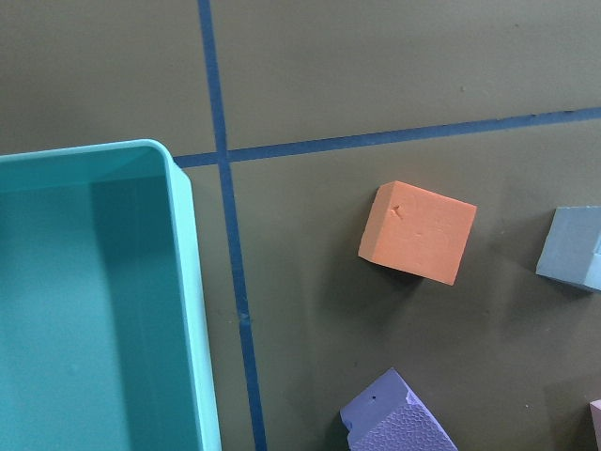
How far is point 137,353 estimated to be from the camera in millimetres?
359

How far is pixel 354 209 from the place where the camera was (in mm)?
367

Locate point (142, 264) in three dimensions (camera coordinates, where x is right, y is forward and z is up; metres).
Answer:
(-0.130, 0.357, -0.030)

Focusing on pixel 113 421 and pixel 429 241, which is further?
pixel 113 421

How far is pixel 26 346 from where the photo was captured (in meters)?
0.35

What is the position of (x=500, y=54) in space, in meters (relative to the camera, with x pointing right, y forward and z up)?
(0.170, 0.370, 0.147)

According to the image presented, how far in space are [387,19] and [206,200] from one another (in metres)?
0.21

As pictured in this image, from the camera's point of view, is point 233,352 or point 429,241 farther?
point 233,352

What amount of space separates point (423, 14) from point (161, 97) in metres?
0.23

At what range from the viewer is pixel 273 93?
0.36m

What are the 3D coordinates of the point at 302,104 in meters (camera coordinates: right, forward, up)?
(0.002, 0.361, 0.102)

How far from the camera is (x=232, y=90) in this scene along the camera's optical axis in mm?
357

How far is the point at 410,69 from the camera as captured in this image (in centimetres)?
36.6

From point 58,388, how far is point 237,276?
0.17 meters

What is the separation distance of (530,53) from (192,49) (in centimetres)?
28.4

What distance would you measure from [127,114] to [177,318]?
0.17 m

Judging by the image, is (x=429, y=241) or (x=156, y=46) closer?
(x=429, y=241)

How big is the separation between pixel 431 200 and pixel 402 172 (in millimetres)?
64

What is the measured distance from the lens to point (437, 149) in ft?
1.21

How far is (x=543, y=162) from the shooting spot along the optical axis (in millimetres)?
376

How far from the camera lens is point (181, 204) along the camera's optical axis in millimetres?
298
